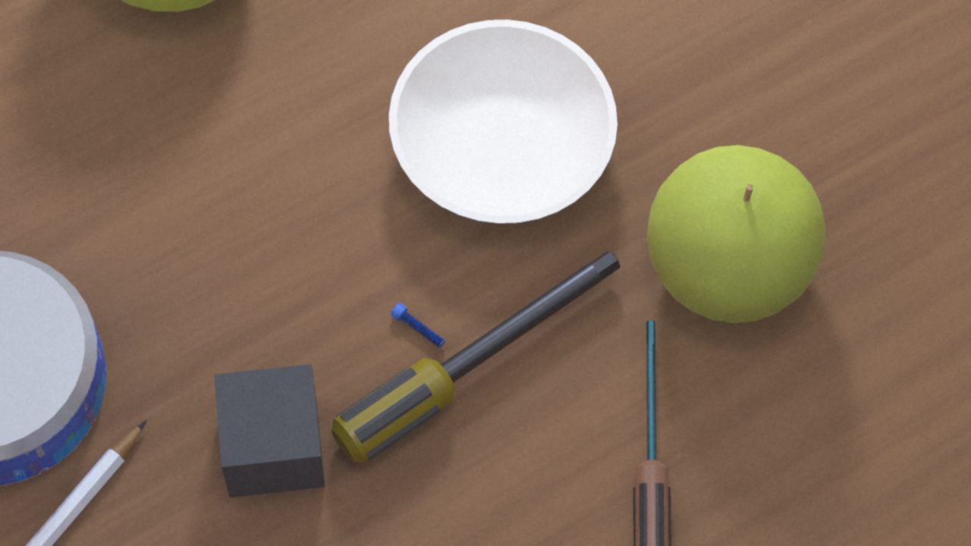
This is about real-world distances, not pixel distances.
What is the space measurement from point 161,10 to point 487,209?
0.15 metres

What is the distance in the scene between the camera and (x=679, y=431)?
869mm

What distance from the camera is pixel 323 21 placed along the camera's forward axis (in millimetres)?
937

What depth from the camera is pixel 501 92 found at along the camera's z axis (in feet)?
3.02

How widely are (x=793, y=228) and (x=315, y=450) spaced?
194 millimetres

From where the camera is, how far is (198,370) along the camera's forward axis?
0.88 meters

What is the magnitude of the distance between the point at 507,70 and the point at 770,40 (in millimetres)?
111

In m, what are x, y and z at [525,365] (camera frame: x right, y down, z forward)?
(0.015, 0.036, 0.879)

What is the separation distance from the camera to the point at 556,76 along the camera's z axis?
3.006ft

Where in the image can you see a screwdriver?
[436,380]

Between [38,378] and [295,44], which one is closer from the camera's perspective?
[38,378]

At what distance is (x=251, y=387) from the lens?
0.83m

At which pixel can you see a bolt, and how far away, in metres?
(416, 324), 0.879 metres

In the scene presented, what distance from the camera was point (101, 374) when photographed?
2.804 feet

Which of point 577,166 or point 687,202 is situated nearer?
point 687,202

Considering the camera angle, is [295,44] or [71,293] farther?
[295,44]

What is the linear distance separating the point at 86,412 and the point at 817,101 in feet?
1.05

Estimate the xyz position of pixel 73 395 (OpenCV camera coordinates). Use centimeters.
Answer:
(-15.1, 4.5, 83.3)

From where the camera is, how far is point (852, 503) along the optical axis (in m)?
0.86
